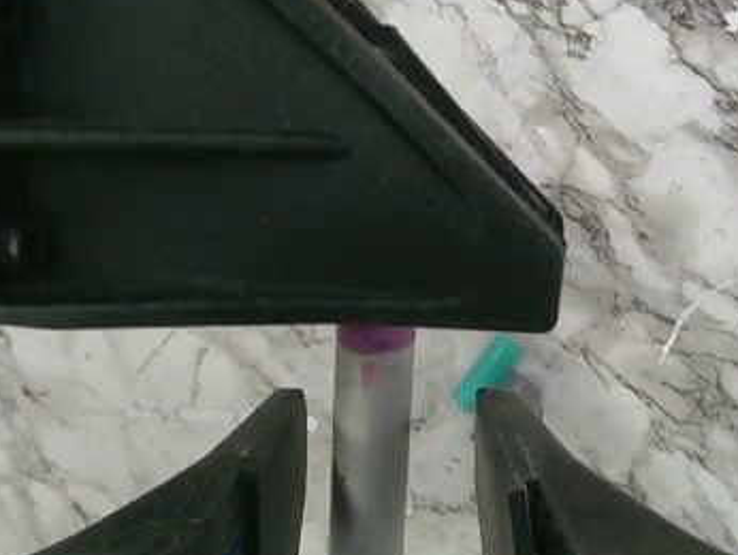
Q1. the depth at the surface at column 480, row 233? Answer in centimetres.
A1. Roughly 11.1cm.

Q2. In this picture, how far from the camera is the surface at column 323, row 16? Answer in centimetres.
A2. It's roughly 10.5cm from the lens.

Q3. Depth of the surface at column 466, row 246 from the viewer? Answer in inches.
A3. I'd estimate 4.4in.

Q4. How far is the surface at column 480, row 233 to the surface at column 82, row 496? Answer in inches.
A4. Just about 12.1in.

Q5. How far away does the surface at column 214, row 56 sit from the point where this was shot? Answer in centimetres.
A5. I'd say 11.1cm.

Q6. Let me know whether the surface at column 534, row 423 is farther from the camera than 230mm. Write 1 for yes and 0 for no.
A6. 0

